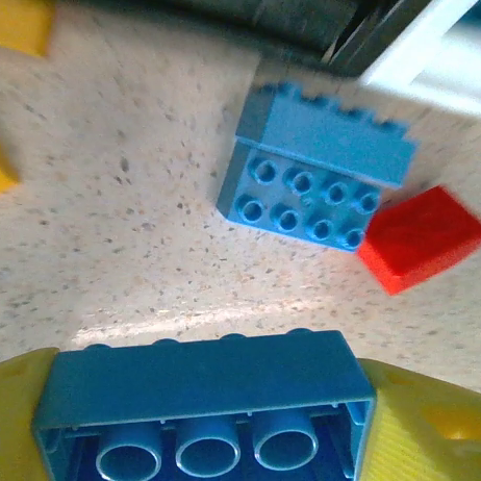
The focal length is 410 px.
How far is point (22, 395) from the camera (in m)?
0.07
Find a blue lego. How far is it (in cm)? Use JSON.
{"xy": [234, 407], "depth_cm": 7.8}
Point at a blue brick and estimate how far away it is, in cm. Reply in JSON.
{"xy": [303, 129], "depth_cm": 14.5}
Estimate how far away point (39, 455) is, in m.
0.07
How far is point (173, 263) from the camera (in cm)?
18.5
